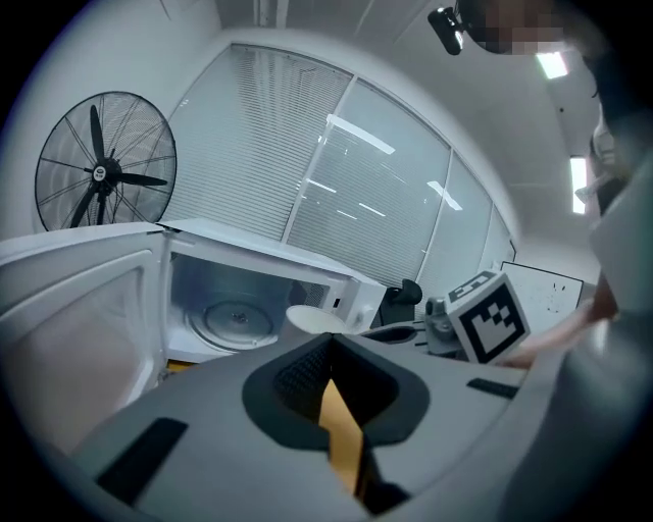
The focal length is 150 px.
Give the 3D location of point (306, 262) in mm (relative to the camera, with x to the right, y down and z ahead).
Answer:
(-38, 4, 271)

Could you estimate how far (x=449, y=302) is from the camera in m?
0.125

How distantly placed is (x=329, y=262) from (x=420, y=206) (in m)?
1.063

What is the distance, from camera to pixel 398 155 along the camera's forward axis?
95.4 cm

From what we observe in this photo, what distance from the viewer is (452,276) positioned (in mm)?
1331

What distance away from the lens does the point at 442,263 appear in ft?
4.084

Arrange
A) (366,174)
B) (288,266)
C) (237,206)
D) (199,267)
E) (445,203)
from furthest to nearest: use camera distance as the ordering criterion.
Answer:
(445,203) → (366,174) → (237,206) → (199,267) → (288,266)

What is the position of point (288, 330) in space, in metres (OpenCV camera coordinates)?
(-0.042, 0.075, 0.152)

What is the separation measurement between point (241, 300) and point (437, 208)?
1.497 meters

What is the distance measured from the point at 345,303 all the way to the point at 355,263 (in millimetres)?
708

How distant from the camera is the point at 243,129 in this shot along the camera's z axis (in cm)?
68.4

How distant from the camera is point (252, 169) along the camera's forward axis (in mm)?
754

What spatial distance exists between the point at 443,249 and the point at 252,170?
160.7cm

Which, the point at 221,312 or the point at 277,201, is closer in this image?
the point at 221,312

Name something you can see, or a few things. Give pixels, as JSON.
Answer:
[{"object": "glass turntable", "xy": [236, 320]}]

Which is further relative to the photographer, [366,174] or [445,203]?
[445,203]

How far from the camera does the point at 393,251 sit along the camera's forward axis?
3.522 feet

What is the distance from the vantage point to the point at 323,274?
0.294 m
